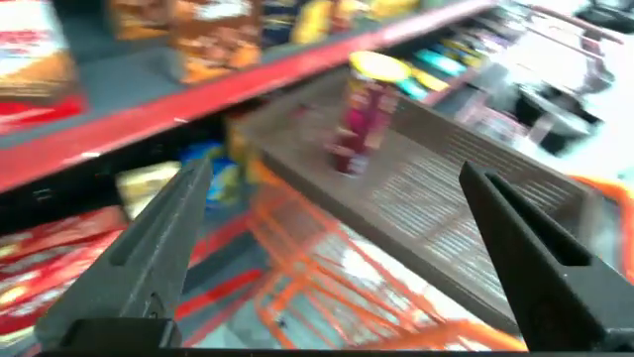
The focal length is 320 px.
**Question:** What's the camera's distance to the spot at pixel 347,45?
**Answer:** 69.2 centimeters

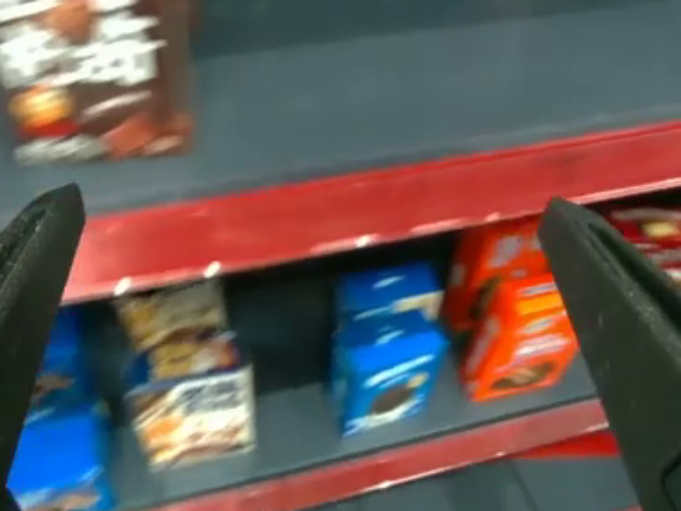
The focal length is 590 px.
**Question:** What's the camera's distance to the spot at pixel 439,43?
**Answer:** 38.8 centimeters

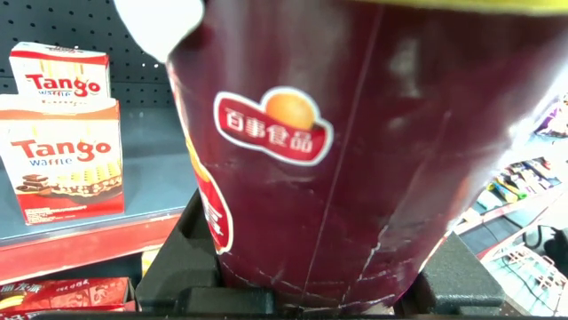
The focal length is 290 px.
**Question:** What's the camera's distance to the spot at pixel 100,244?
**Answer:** 32.9 centimeters

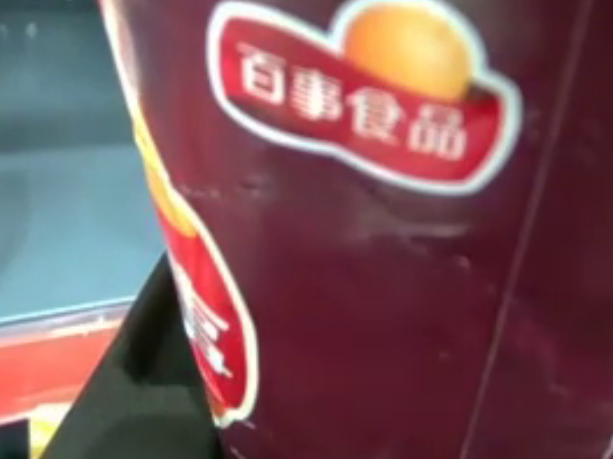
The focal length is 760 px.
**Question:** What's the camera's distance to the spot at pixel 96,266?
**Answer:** 37.8 centimeters

